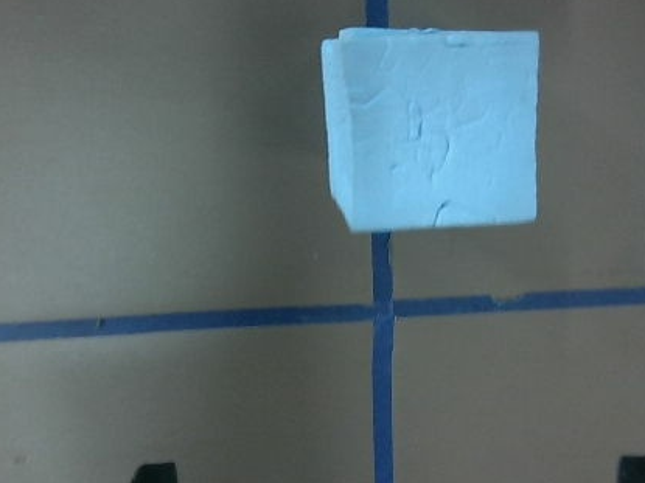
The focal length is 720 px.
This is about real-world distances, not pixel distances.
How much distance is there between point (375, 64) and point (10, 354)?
9.77 inches

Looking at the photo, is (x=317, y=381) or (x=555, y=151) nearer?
(x=555, y=151)

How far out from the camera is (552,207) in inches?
13.50

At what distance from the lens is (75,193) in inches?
13.14

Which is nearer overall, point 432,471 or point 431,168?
point 431,168

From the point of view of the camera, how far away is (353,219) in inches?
8.71

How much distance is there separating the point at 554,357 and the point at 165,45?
0.242 metres

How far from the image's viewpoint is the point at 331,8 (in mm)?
313

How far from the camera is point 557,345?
0.364 meters

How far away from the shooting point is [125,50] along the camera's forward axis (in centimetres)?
31.6

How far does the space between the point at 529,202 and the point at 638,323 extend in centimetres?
17.7

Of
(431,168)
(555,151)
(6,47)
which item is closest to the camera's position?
(431,168)

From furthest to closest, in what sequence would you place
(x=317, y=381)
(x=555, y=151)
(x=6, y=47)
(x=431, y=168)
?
(x=317, y=381) → (x=555, y=151) → (x=6, y=47) → (x=431, y=168)

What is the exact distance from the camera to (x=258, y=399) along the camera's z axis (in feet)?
1.206

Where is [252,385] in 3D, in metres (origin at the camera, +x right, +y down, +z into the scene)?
(-0.035, 0.073, 0.366)

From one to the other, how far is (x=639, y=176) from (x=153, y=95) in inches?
9.06

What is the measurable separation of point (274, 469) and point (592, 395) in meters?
0.170

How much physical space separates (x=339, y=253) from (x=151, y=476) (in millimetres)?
213

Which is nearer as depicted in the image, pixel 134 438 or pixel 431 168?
pixel 431 168

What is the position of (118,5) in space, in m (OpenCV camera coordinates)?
(-0.088, -0.102, 0.310)

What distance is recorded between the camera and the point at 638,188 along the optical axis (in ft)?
1.121

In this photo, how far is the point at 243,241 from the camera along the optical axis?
13.51 inches

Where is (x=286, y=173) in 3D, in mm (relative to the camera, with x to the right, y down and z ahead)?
(-17, -32, 334)
